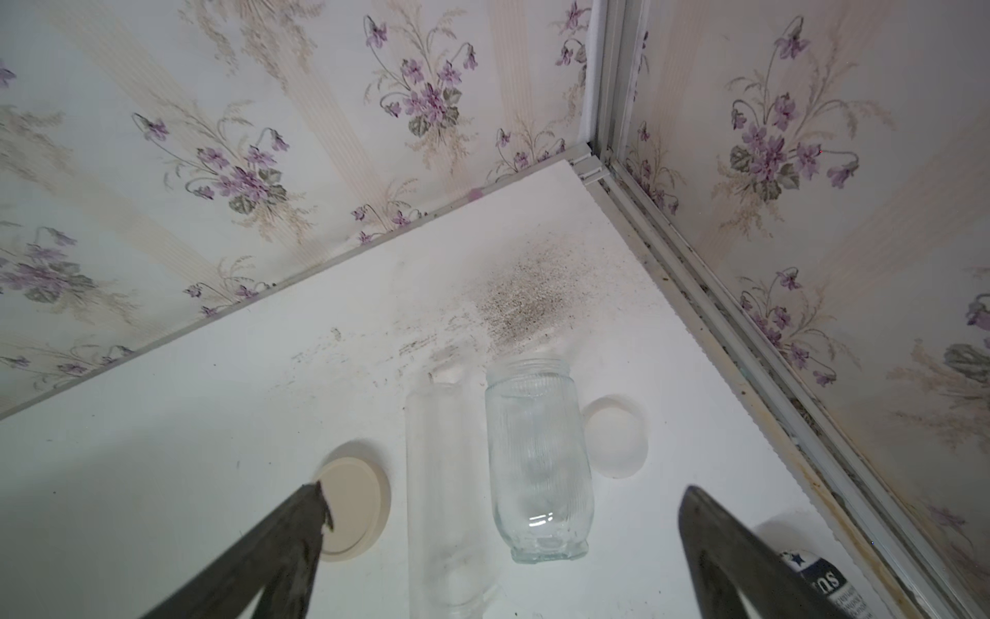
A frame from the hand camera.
Question: Suppose the white lid @ column 615, row 436 leans over sideways onto the tan lid @ column 357, row 499. Which side of the white lid @ column 615, row 436 should be propped, left or right, camera's view? Return JSON.
Answer: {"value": "left"}

Question: Should the gripper head left in the camera's view if it wants to get sideways closer to the white lid @ column 615, row 436? Return JSON.
Answer: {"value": "no"}

Question: Which word, left or right, makes 'the tan lid @ column 357, row 499 is not to the ___ of the gripper' false from the camera's view? Return JSON.
Answer: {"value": "left"}

